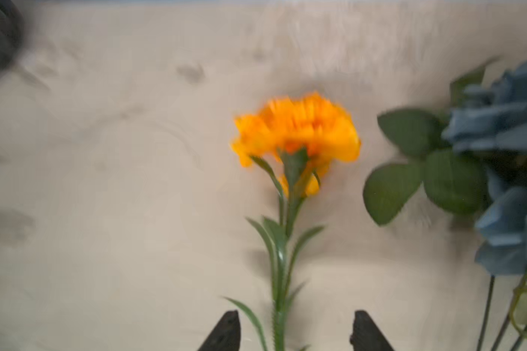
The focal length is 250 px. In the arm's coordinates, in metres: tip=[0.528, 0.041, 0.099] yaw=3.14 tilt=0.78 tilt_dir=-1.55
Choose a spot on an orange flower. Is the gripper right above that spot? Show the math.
Orange flower: pixel (295, 127)
Going straight down, the gripper lands at: (295, 306)
Error right in the image ≈ 0.002 m
Error up in the image ≈ 0.085 m
Image right, in the arm's axes = (cos(yaw), sin(yaw)) = (cos(3.14), sin(3.14)) = (-1.000, 0.002)
Image up, in the arm's axes = (-sin(yaw), cos(yaw)) = (-0.002, -1.000)
Move = error right * image right + error up * image up = 0.002 * (-1.000, 0.002) + 0.085 * (-0.002, -1.000) = (-0.002, -0.085) m
Target = tip + move = (0.528, 0.041) + (-0.002, -0.085) = (0.526, -0.044) m
Distance to move = sqrt((-0.002)^2 + (-0.085)^2) = 0.085 m
Lined up (within 0.02 m)? 0.085 >= 0.02, so no
